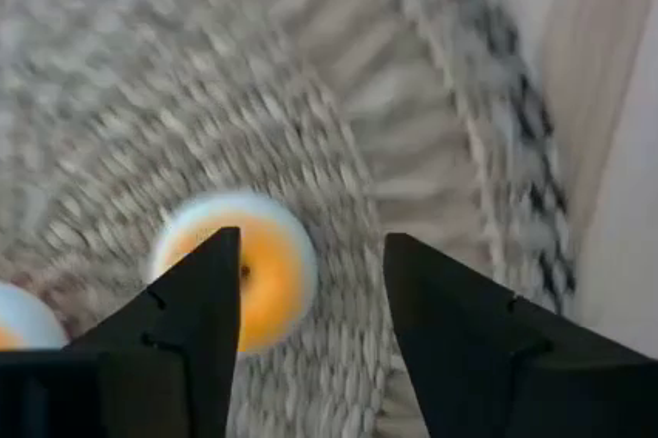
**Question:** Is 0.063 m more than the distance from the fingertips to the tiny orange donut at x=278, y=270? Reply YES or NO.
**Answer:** YES

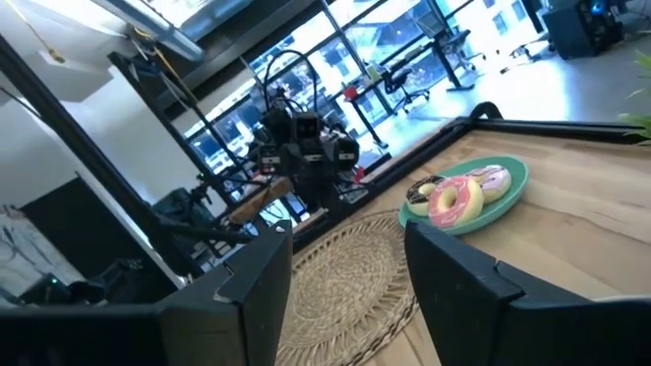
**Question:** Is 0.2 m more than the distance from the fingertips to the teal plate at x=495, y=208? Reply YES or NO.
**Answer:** NO

